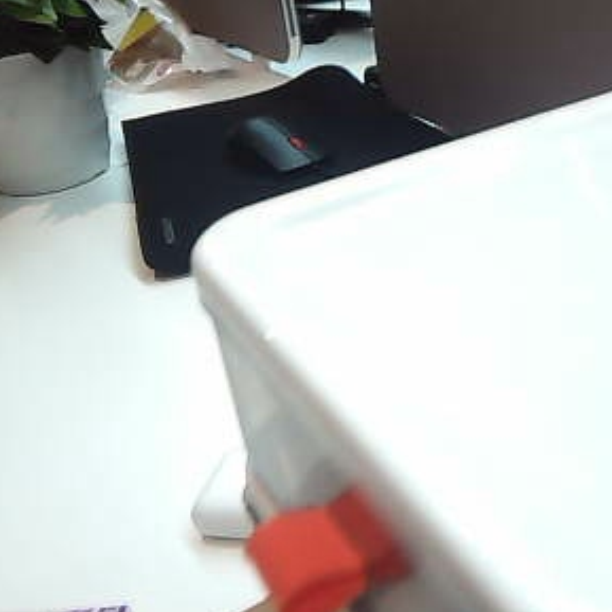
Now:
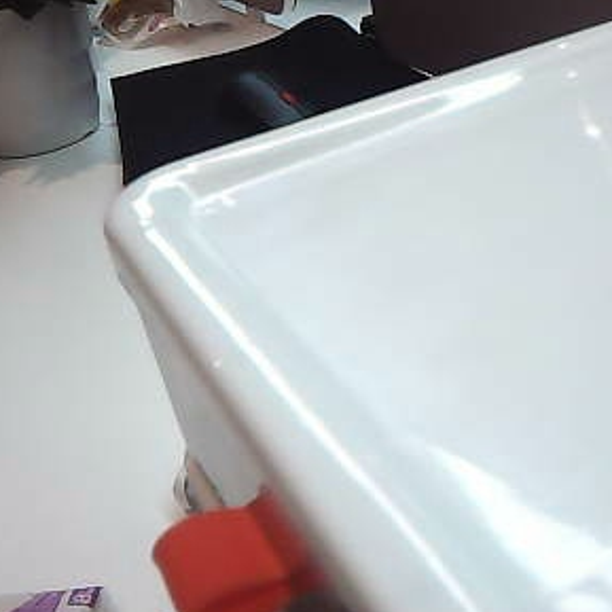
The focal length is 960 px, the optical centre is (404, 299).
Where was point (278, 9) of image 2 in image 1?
[284, 58]
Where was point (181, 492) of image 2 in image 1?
[198, 518]
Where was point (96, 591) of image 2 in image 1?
[121, 610]
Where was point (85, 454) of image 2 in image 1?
[103, 481]
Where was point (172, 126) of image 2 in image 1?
[183, 167]
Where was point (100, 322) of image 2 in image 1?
[115, 355]
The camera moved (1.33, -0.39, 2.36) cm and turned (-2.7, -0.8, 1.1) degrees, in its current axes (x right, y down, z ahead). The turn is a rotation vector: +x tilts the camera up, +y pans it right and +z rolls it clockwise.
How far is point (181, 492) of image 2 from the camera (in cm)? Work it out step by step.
In image 1: (198, 518)
Lens distortion: small
Without the rotation = (198, 518) rotated by (2.7, 0.8, -1.1) degrees = (218, 474)
Parallax in x = 218 - 181 = 37 px
Pixels from centre = 218 - 404 = -186 px
Depth = (focal length · move right - pixels from centre · move ahead) / parallax = (960 · 1.33 - (-186) · 2.36) / 37 = (1276.8 - (-438.96)) / 37 = 1715.76 / 37 = 46.4 cm
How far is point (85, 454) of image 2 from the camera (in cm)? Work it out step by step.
In image 1: (103, 481)
Lens distortion: small
Without the rotation = (103, 481) rotated by (2.7, 0.8, -1.1) degrees = (123, 439)
Parallax in x = 123 - 85 = 38 px
Pixels from centre = 123 - 404 = -281 px
Depth = (focal length · move right - pixels from centre · move ahead) / parallax = (960 · 1.33 - (-281) · 2.36) / 38 = (1276.8 - (-663.16)) / 38 = 1939.96 / 38 = 51.1 cm
